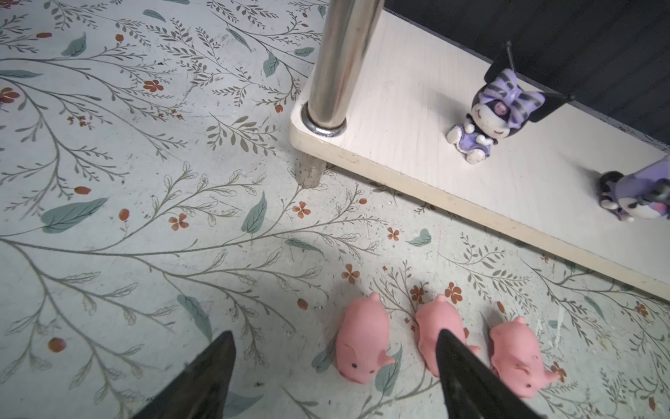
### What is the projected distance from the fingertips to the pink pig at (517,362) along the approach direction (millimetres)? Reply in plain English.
For the fingertips to be even with the pink pig at (517,362), the arm must advance 39 millimetres.

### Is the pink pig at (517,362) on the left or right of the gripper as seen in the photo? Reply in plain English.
Aligning the TCP with the pink pig at (517,362) requires a shift to the right.

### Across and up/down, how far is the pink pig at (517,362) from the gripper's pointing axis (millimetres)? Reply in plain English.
Aligning the claw with the pink pig at (517,362) in the gripper's frame takes 129 millimetres right and 75 millimetres down.

